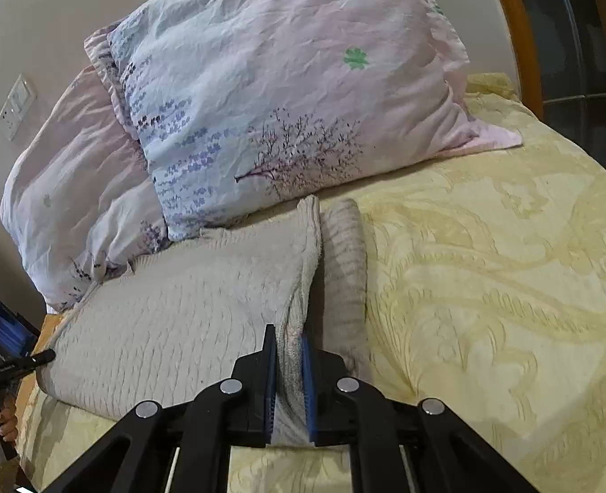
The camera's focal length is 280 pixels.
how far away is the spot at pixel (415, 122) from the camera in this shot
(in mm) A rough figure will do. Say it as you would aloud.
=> two hundred thirty-seven millimetres
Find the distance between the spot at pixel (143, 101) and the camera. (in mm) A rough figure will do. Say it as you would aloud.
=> two hundred seventy-three millimetres
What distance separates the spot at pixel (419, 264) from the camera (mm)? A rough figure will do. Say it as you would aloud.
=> one hundred eighty-eight millimetres
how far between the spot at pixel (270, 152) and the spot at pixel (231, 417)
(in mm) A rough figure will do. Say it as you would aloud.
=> two hundred forty-six millimetres
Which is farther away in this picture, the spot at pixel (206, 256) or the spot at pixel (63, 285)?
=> the spot at pixel (63, 285)
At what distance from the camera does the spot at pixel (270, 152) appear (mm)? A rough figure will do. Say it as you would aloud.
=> two hundred sixty-four millimetres
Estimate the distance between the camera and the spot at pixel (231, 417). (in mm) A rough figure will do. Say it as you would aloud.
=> sixty-five millimetres
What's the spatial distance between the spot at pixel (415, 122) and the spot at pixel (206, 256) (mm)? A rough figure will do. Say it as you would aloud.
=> two hundred sixty-three millimetres
